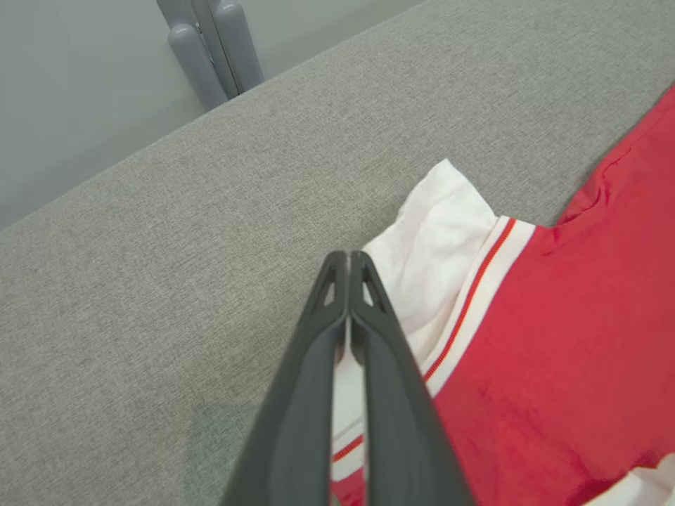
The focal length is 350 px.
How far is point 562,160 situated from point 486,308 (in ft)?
0.378

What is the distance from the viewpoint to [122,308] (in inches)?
7.41

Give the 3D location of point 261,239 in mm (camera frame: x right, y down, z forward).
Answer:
(-44, -8, 200)

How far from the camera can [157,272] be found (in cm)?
19.5

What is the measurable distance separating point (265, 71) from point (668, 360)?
0.593m

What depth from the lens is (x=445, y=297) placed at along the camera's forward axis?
18.0 centimetres

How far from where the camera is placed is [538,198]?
0.683ft

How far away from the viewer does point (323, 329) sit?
0.251 ft

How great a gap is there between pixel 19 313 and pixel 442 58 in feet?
1.064

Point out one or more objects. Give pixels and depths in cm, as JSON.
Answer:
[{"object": "white sleeve", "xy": [436, 232], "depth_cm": 18.2}]

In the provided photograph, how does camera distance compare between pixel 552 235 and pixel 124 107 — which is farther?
pixel 124 107

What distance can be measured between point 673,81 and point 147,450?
0.422 metres

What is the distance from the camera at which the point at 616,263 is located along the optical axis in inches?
7.66

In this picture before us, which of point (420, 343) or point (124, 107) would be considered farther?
point (124, 107)

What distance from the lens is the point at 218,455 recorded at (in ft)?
0.545

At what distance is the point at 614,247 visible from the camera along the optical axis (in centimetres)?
19.7

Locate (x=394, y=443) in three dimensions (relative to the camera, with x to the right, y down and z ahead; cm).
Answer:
(1.0, 3.3, 6.0)
